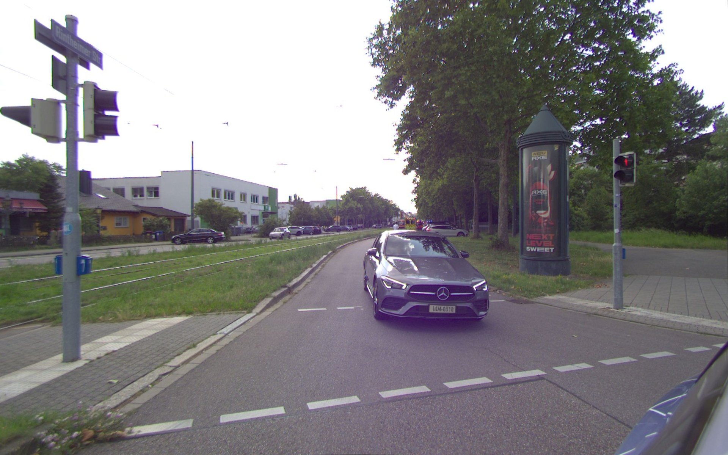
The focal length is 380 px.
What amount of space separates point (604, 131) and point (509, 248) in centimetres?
651

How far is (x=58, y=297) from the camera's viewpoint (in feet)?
25.6

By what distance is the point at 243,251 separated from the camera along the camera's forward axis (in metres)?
21.6

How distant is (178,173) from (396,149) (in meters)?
43.2

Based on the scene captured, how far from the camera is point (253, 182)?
7112cm

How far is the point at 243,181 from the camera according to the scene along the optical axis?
6740cm

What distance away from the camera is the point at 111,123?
410 cm

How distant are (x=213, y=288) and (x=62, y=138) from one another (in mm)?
4973

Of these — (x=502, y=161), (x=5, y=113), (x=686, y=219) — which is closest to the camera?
(x=5, y=113)

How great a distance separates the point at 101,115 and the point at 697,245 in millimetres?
29609

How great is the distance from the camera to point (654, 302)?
7664 millimetres

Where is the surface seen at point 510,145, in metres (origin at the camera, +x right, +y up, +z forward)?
(7.72, 3.84, 19.20)

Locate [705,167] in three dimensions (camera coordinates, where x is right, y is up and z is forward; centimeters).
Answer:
(2540, 393, 2762)

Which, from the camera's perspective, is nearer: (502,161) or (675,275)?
(675,275)

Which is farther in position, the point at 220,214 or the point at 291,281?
the point at 220,214

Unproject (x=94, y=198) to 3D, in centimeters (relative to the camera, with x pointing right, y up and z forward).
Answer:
(-2975, 273, 4236)

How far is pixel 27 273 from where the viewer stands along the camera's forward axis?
1159cm

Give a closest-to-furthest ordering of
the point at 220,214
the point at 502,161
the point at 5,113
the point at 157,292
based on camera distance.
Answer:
1. the point at 5,113
2. the point at 157,292
3. the point at 502,161
4. the point at 220,214

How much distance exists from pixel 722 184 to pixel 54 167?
5231 centimetres

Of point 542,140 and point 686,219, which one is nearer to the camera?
point 542,140

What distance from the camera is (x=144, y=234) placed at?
1559 inches

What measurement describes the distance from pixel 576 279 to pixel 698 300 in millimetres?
2724

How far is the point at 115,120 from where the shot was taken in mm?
4074
